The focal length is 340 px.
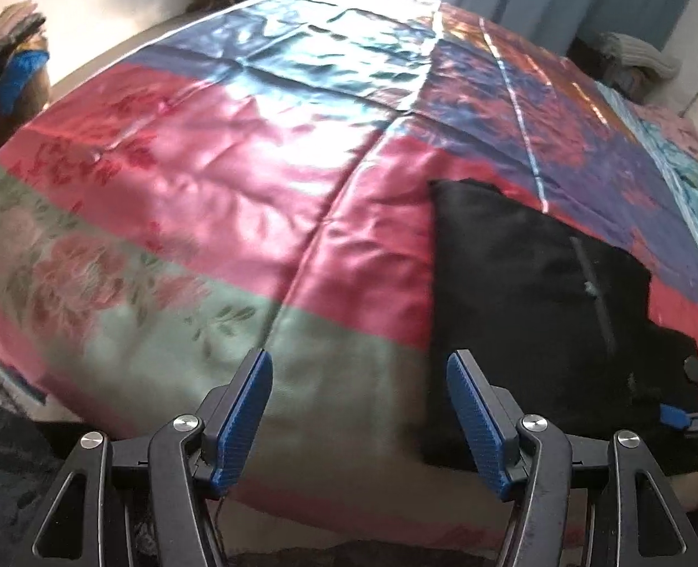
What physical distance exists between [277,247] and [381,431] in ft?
0.45

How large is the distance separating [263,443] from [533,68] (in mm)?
1167

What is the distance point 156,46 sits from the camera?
37.9 centimetres

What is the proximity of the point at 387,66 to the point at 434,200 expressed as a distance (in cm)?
32.7

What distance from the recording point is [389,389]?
0.19m

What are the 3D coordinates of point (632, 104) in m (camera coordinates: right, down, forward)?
(1.433, -0.893, 1.104)

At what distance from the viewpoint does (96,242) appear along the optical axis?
0.20 metres

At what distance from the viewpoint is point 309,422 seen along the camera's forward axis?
173mm

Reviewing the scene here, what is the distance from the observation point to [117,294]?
18.4cm

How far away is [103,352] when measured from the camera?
16.3 cm

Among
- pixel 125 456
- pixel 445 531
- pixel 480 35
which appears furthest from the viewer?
pixel 480 35

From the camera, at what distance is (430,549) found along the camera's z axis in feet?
0.49

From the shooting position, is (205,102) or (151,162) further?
(205,102)

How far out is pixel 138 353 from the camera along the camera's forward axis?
6.67 inches

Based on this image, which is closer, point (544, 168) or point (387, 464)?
point (387, 464)

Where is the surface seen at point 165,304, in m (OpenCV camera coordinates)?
(-0.113, 0.014, 0.190)

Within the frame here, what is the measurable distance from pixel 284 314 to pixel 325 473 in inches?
3.78

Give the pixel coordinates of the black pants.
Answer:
(546, 310)
